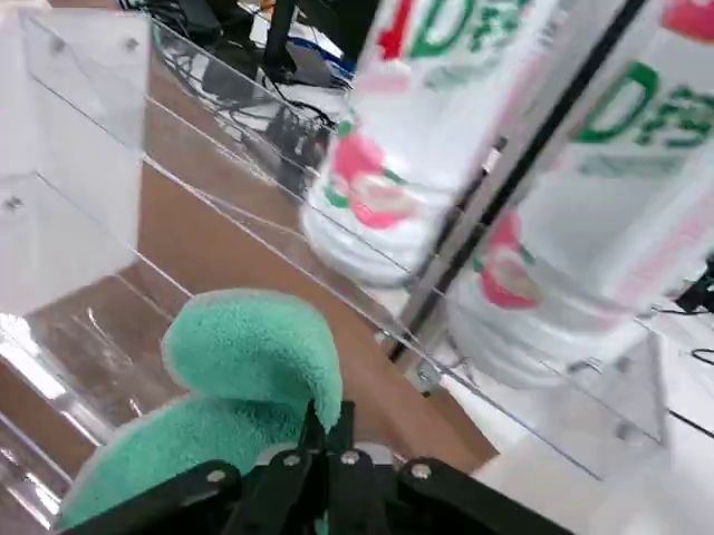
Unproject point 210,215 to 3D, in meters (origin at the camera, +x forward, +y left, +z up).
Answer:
(0.490, 0.168, 0.061)

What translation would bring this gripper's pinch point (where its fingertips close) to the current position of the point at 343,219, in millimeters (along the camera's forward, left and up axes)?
(28, -2, 76)

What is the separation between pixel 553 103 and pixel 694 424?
0.516 m

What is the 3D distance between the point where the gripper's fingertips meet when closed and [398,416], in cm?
24.1

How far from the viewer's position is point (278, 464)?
0.105 m

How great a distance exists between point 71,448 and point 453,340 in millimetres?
255

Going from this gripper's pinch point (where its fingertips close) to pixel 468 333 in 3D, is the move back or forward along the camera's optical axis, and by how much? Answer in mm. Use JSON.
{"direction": "forward", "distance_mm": 27}

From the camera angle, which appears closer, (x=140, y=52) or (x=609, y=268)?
(x=609, y=268)

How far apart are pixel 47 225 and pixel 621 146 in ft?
1.098

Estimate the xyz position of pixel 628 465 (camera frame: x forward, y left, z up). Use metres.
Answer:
(0.159, -0.100, -0.073)

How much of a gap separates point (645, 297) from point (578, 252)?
0.096ft

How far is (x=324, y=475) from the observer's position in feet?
0.379

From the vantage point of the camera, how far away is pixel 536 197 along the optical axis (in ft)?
0.515

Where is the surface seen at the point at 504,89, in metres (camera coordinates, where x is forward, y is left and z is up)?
(0.149, -0.051, 0.062)

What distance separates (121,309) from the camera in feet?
1.186

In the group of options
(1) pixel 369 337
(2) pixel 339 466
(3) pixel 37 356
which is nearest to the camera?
(2) pixel 339 466

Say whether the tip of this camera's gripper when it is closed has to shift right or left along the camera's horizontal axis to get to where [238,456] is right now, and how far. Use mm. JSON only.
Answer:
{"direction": "left", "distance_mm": 32}

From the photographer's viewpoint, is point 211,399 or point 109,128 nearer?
point 211,399

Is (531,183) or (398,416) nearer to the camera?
(531,183)

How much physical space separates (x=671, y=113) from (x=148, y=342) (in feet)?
1.180

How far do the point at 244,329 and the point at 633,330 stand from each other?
0.179 m

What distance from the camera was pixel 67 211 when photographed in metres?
0.300

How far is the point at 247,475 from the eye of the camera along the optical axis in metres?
0.109

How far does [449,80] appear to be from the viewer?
144mm

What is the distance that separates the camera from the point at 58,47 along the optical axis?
0.759 ft

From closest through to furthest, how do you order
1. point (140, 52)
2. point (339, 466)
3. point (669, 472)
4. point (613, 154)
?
1. point (339, 466)
2. point (613, 154)
3. point (140, 52)
4. point (669, 472)

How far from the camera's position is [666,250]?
0.135m
